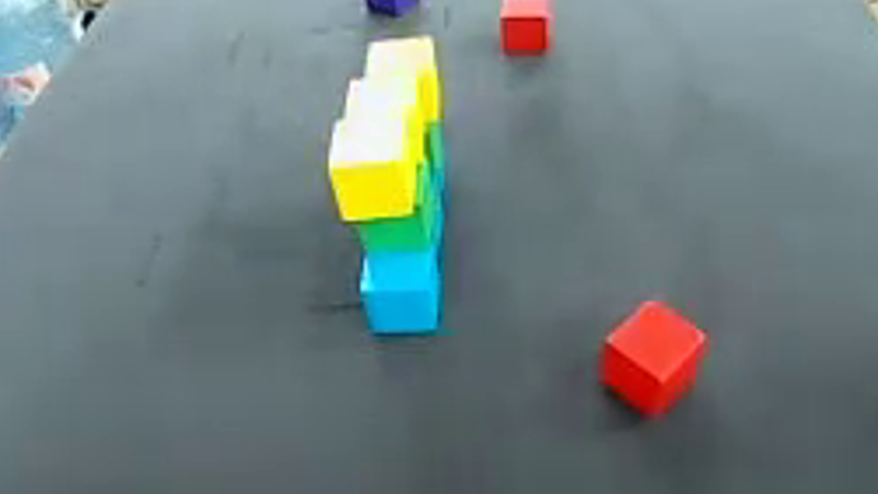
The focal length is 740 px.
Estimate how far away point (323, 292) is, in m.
0.355
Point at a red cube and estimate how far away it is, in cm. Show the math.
Location: (655, 355)
Opposite edges: (617, 394), (686, 324)
Apparent span = √((686 - 617)² + (394 - 324)²) = 98 px
Physical span ≈ 4.1 cm
Distance = focal length · physical span / apparent span = 740 · 4.1 / 98 = 31.0 cm
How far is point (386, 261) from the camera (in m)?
0.319
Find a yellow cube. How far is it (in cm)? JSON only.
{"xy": [376, 173], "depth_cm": 28.1}
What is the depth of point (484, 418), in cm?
30.9
